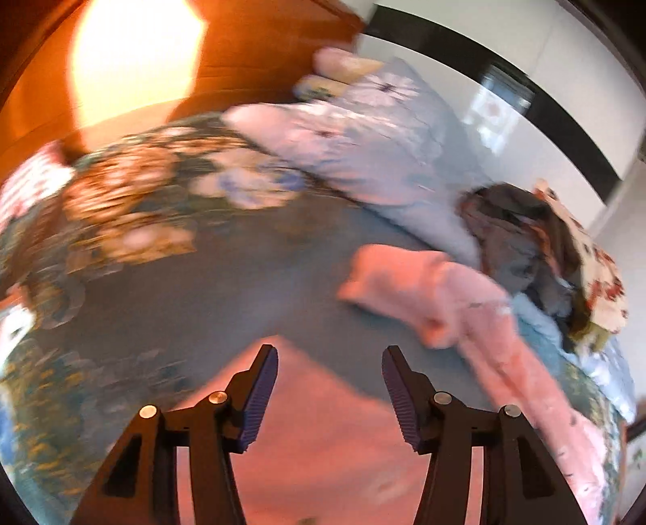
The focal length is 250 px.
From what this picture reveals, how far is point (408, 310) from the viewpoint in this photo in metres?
0.26

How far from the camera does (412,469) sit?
171 millimetres

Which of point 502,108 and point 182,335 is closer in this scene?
point 182,335

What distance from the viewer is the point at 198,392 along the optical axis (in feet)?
0.54

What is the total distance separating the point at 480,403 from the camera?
0.24 metres

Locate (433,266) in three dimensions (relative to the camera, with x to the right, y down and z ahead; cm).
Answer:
(11.3, -1.8, 24.8)

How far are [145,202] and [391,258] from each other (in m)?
0.34

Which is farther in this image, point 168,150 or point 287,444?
point 168,150

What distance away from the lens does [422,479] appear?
0.17 metres

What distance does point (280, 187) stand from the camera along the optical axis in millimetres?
386

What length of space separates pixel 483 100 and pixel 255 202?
1595mm

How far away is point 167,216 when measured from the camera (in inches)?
10.58

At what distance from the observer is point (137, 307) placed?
0.19m

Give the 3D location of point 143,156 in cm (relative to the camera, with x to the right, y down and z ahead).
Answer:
(-35.4, -24.6, 33.3)

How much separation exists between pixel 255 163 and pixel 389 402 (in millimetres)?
435

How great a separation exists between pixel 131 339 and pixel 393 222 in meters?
0.41

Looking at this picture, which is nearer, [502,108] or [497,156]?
[502,108]

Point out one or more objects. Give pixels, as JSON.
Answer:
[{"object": "black band", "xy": [464, 61]}]
